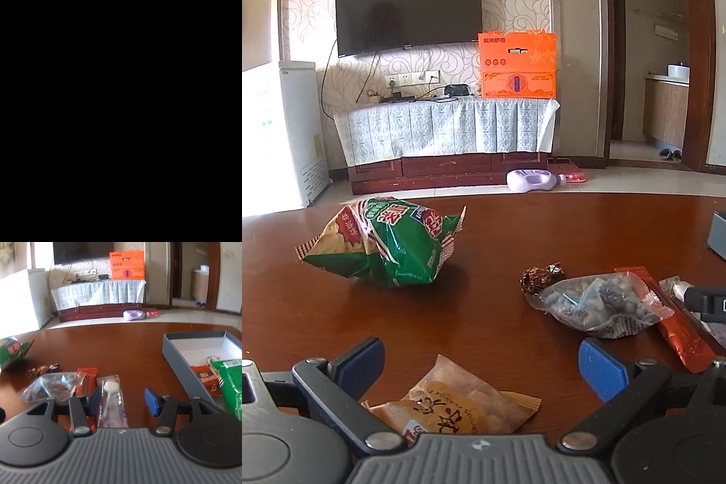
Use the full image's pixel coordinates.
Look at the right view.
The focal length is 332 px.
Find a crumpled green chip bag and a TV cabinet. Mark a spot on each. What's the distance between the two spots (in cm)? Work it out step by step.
Crumpled green chip bag: at (385, 243), depth ~ 25.4 cm
TV cabinet: at (447, 132), depth ~ 174.8 cm
Difference across the image ~ 71.6 cm
Depth difference = 174.8 - 25.4 = 149.4 cm
Total distance = sqrt(difference across the image**2 + depth difference**2) = sqrt(71.6**2 + 149.4**2) = 165.7 cm
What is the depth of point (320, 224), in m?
0.41
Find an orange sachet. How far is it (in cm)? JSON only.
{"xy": [679, 328], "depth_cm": 20.4}
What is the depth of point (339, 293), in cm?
28.2
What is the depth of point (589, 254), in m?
0.33
